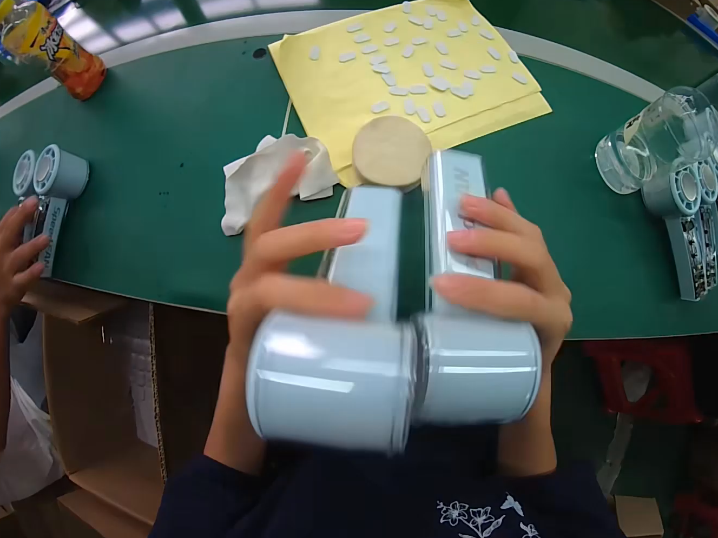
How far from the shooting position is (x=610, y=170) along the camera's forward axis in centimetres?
25.1

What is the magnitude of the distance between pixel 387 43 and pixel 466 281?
0.271 m

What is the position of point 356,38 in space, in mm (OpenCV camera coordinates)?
(-2, -232, 277)

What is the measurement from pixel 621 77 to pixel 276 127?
2.867ft

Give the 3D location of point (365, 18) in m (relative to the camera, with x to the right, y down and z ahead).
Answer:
(0.007, -0.265, 0.280)

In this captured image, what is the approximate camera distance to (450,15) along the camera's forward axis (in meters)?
0.279

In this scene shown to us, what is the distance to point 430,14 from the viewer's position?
0.917 ft

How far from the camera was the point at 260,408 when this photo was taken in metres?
0.106

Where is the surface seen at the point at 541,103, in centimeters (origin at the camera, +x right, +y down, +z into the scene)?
(18.5, -16.7, 27.0)

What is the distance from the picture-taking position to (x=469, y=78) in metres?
0.275

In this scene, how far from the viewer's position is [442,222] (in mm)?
170

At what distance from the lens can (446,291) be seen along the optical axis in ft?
0.468

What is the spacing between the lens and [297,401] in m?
0.104

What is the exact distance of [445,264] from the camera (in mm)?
163
